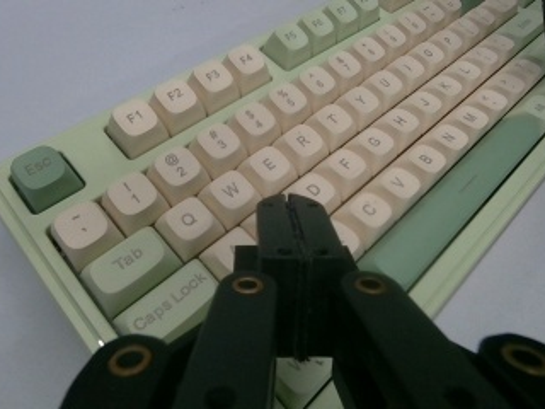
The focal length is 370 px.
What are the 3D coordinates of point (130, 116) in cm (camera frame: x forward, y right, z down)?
(13.6, -5.4, -3.3)

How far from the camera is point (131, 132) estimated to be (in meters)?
0.134

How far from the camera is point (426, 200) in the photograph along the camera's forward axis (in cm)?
14.6

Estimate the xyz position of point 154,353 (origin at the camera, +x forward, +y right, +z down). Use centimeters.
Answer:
(5.7, -1.9, 2.3)

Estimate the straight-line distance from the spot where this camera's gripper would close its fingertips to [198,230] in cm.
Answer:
2.8

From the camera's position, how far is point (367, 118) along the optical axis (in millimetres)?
164

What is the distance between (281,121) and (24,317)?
124mm

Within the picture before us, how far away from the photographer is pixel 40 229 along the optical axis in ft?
0.386

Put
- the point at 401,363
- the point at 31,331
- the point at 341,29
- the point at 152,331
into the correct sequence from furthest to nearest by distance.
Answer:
the point at 341,29
the point at 31,331
the point at 152,331
the point at 401,363

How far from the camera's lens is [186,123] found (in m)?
0.148

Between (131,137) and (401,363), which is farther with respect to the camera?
(131,137)

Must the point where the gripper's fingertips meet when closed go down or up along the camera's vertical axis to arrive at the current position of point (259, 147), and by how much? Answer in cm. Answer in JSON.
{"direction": "up", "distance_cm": 3.0}

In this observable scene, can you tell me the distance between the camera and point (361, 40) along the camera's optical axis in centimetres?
18.5

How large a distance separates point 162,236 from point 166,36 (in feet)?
0.519

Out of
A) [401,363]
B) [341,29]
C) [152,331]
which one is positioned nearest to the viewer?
[401,363]

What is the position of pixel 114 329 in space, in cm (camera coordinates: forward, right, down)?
(10.8, -4.8, 3.8)

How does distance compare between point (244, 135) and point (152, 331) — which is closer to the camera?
point (152, 331)

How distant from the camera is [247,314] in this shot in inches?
2.41

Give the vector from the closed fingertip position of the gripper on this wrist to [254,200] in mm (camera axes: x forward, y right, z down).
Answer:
(20, -8, -9)

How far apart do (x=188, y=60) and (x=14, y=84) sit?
0.096 meters

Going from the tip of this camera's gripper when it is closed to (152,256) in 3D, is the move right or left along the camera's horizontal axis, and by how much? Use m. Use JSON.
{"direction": "left", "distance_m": 0.040}

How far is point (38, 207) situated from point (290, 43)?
12.8 cm

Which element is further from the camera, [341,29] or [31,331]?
[341,29]

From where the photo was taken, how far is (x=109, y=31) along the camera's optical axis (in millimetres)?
224

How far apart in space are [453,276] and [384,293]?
81 millimetres

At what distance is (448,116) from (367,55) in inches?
1.88

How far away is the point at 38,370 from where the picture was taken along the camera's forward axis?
0.393 feet
